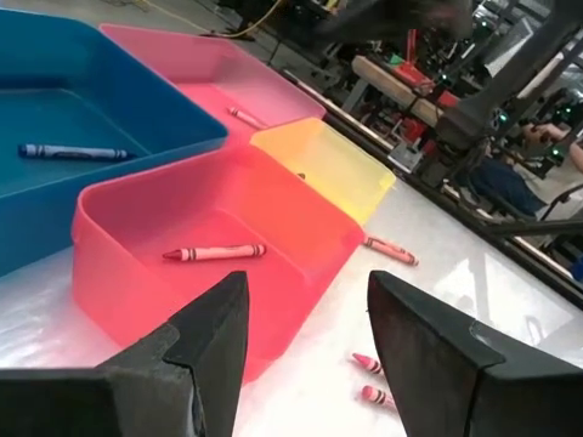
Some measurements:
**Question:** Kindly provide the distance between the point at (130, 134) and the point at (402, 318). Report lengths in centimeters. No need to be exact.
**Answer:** Roughly 37 centimeters.

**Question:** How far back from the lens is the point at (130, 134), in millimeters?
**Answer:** Depth: 387 millimeters.

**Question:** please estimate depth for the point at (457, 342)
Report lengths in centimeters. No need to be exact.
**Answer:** Maybe 7 centimeters.

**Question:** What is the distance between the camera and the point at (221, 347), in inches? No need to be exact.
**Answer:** Estimated at 3 inches.

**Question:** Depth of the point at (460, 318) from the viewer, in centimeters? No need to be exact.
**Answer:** Estimated at 8 centimeters.

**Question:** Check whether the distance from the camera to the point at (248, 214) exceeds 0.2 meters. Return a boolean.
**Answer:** True

